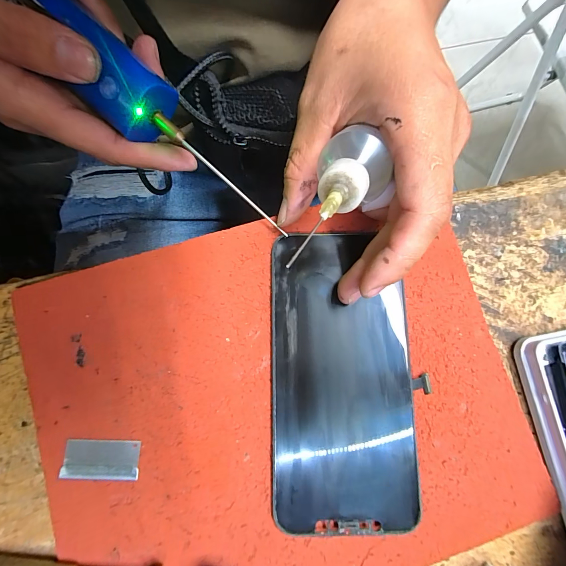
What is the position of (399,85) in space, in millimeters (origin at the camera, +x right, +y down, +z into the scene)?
(48, -80, 125)

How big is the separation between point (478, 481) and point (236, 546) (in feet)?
0.431

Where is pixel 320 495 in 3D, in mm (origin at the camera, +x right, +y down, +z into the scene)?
(19, 109, 157)

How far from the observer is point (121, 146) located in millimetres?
172

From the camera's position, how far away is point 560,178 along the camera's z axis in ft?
0.666

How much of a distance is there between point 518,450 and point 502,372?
4.1 cm

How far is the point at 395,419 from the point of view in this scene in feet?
0.535

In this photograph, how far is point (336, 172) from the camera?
0.397 feet

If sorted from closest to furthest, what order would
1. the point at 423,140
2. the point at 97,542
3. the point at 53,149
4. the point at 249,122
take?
the point at 423,140 < the point at 97,542 < the point at 249,122 < the point at 53,149

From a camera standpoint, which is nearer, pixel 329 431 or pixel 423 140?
pixel 423 140

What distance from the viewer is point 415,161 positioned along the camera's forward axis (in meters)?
0.124

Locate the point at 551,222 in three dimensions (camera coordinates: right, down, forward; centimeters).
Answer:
(17.3, -3.9, 19.8)

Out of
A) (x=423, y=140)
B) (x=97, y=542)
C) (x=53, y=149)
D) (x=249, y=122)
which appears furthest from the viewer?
(x=53, y=149)

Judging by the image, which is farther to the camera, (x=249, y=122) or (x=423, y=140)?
(x=249, y=122)

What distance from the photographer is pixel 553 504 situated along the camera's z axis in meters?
0.164

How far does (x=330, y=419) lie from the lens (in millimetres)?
165

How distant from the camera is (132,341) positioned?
0.171 m

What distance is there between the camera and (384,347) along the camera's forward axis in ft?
0.560

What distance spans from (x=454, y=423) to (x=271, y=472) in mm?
104

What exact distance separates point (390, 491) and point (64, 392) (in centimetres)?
17.9

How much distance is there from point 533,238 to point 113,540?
0.293 meters

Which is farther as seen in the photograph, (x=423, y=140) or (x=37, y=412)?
(x=37, y=412)

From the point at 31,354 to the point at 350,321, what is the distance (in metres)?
0.177
